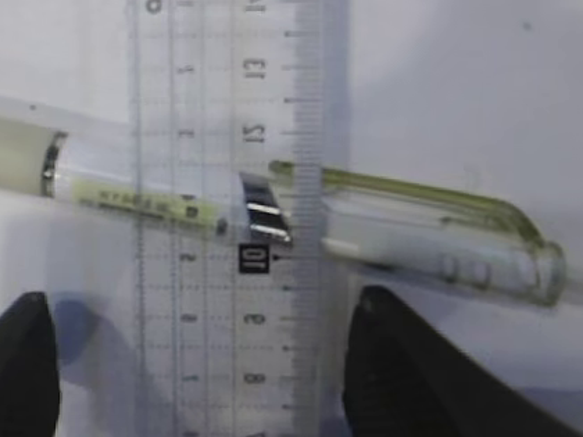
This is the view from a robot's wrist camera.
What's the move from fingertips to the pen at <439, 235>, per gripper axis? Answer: Should be 39 mm to the right, 17 mm up and 4 mm back.
